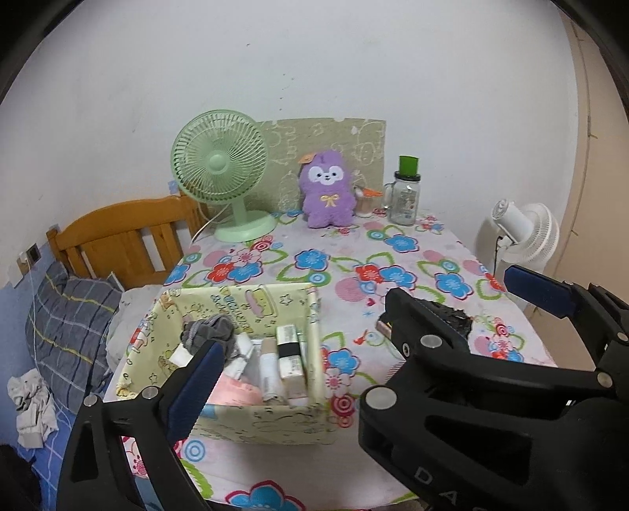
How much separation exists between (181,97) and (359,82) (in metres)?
0.520

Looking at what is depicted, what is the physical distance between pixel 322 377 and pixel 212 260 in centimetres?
42.7

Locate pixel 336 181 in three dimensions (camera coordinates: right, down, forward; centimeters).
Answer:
(5.0, -24.0, 59.1)

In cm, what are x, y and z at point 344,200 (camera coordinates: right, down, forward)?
(7.1, -19.1, 59.9)

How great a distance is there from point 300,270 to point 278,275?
45 mm

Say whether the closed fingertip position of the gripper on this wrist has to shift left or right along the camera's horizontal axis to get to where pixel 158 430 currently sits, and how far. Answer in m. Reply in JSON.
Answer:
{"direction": "left", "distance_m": 0.048}

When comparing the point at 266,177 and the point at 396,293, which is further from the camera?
the point at 266,177

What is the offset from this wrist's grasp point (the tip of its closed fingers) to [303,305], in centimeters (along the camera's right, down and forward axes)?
(-1.5, 0.2, 15.4)

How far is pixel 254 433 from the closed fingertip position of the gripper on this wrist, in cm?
12.6

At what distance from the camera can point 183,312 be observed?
11.15 inches

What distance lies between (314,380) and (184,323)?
21.2 centimetres

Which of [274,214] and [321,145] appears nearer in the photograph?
[321,145]

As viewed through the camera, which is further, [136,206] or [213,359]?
[136,206]

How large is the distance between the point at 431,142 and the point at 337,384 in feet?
2.402

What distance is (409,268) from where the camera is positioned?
18.09 inches

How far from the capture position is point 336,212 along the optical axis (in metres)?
0.598

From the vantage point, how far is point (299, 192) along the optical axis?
0.706m

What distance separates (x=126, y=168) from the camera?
572 mm

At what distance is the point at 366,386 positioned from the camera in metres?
0.265

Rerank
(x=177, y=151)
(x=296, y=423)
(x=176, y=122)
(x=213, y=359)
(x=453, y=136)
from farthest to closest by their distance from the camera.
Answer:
1. (x=453, y=136)
2. (x=176, y=122)
3. (x=177, y=151)
4. (x=296, y=423)
5. (x=213, y=359)

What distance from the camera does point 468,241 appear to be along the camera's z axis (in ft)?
2.737

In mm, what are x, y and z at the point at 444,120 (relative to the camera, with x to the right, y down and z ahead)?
(402, -488, 571)

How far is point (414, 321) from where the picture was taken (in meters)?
0.087

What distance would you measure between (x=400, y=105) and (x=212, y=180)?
1.847 feet

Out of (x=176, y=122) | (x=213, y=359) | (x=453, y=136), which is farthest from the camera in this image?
(x=453, y=136)

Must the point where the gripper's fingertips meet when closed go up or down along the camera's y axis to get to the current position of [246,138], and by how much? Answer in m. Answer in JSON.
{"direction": "up", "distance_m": 0.312}

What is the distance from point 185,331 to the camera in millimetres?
229
